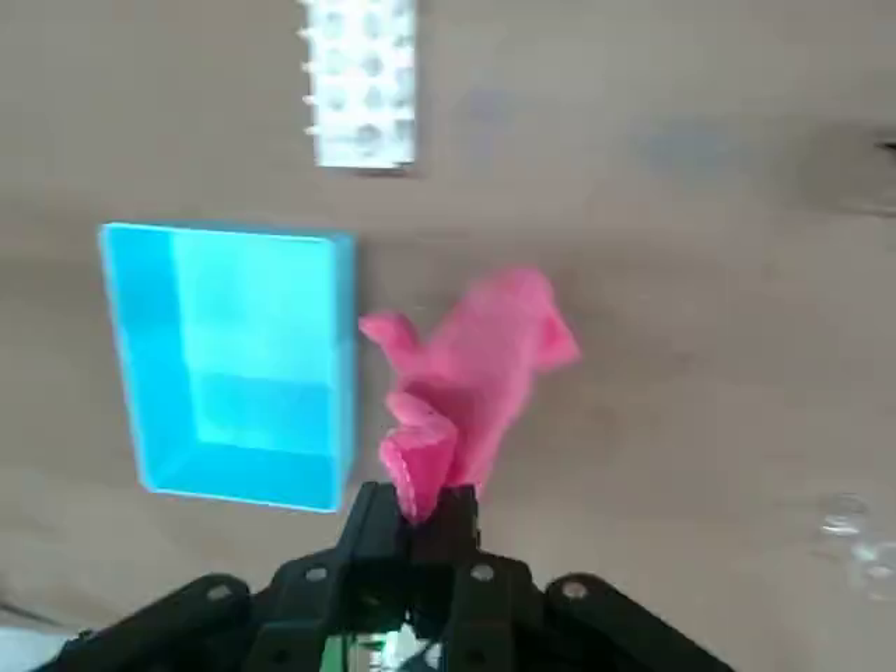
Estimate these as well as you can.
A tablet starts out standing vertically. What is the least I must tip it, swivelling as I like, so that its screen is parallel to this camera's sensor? 69 deg
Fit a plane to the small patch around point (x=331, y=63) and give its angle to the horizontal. 1 deg
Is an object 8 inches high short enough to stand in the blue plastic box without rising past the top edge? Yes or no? No
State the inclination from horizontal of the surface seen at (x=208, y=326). 0 deg
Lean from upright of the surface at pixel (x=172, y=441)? 5 deg
